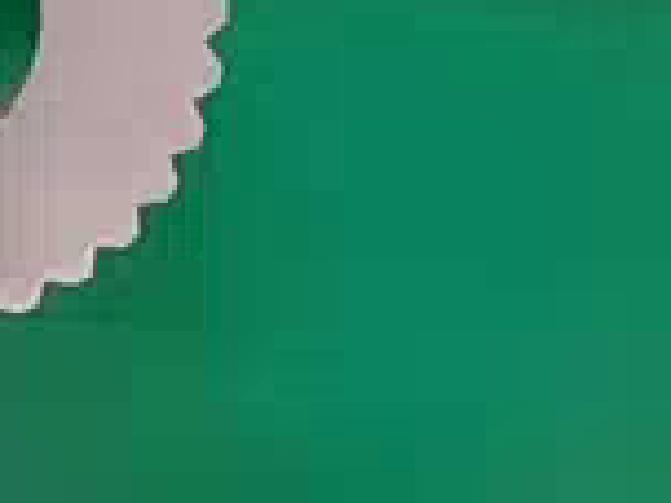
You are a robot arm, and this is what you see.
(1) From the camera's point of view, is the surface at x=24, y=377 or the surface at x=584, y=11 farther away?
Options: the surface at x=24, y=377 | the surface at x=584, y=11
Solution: the surface at x=584, y=11
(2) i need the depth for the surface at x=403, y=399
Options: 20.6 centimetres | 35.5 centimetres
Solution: 35.5 centimetres
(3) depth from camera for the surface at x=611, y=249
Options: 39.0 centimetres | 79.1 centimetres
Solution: 39.0 centimetres
